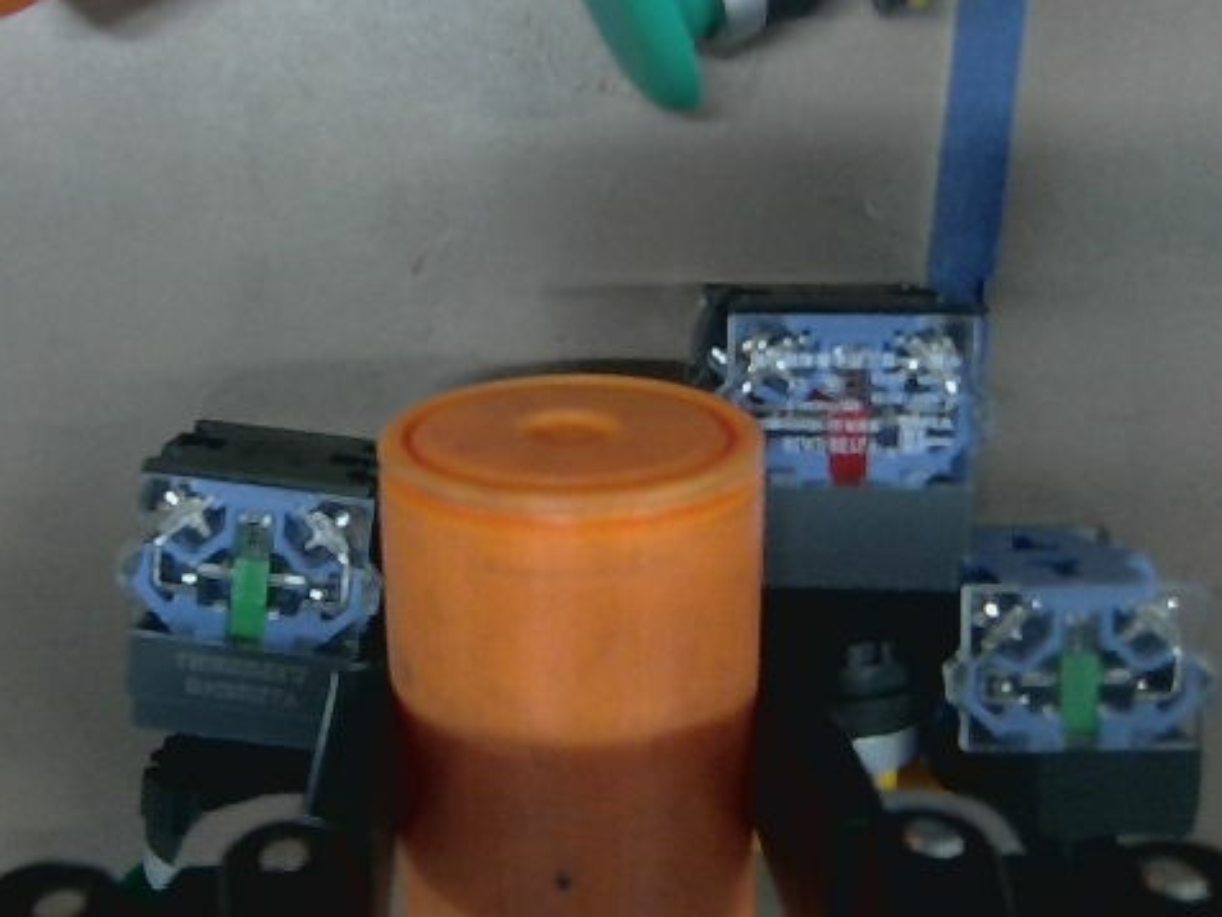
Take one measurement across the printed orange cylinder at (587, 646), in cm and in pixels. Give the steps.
Physical size ~ 4.2 cm
Edge pixels: (390, 646), (757, 646)
Size in pixels = 757 - 390 = 367 px
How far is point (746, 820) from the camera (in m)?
0.142
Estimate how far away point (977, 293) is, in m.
0.184
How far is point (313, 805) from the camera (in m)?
0.121
